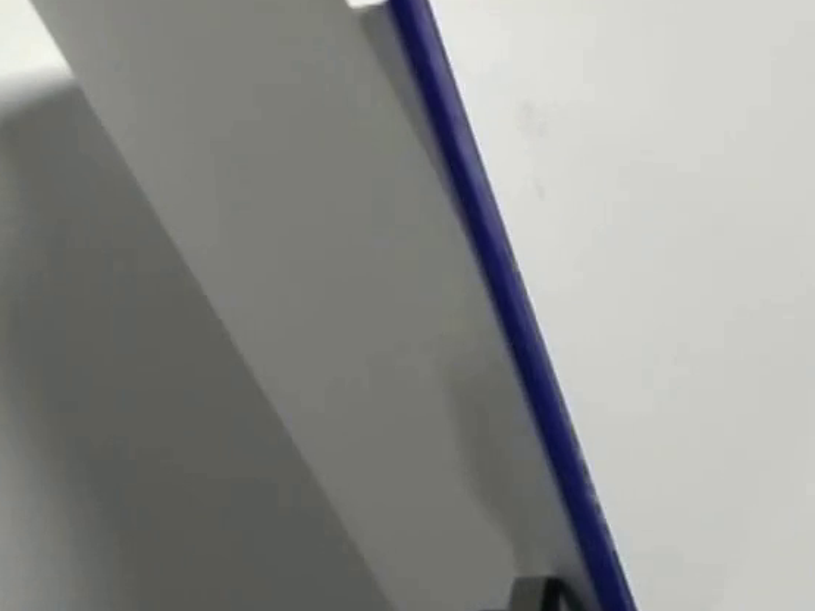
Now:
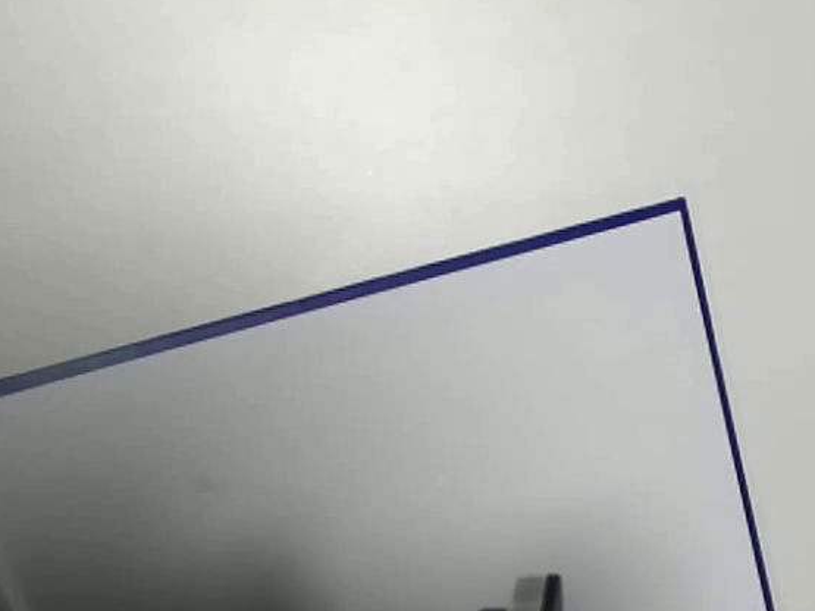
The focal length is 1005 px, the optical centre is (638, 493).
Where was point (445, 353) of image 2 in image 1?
[712, 26]
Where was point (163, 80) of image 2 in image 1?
out of view
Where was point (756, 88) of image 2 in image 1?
out of view
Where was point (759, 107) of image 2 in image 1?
out of view
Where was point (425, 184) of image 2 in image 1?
out of view
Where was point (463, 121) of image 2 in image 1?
out of view
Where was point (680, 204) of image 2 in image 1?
out of view
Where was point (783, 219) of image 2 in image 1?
out of view
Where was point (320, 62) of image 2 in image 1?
out of view
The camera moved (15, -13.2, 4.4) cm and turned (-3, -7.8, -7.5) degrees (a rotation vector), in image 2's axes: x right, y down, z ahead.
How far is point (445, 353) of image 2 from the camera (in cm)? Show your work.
Match in image 1: (712, 26)
Lens distortion: small
Without the rotation = (712, 26) rotated by (3, 7.8, 7.5) degrees = (923, -28)
Disparity in x = 923 − 445 = 478 px
Pixels from centre = 923 − 638 = 285 px
Depth = (focal length × move right − pixels from centre × move ahead) ÷ disparity = (1005 × 15 − 285 × 4.4) ÷ 478 = (15075 − 1254) ÷ 478 = 13821 ÷ 478 = 28.9 cm
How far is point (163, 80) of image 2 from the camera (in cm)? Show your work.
Match in image 1: out of view, so can't triangulate
Estimated depth ≈ 24.8 cm
